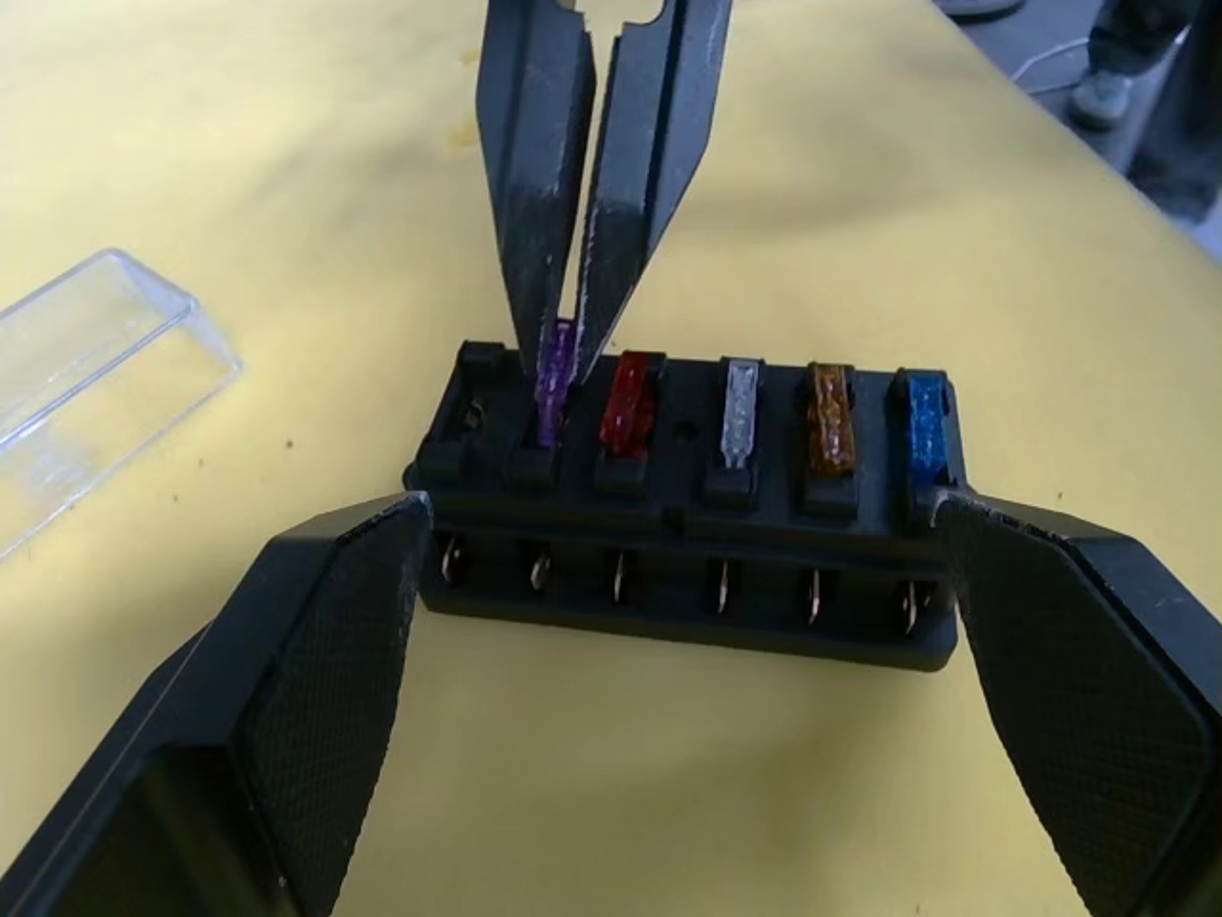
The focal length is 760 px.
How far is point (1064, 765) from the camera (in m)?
0.072
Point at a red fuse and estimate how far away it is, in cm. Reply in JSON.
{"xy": [625, 428], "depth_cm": 12.1}
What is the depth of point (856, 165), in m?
0.212
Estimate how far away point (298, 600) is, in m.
0.066
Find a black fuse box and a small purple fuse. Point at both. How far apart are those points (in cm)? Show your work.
Black fuse box: pixel (669, 543), depth ≈ 12.2 cm
Small purple fuse: pixel (558, 367), depth ≈ 12.4 cm
Gap in the image plane ≈ 3.4 cm
Depth gap = 12.4 − 12.2 = 0.2 cm
Total distance = √(gap in the image plane² + depth gap²) = √(3.4² + 0.2²) = 3.4 cm
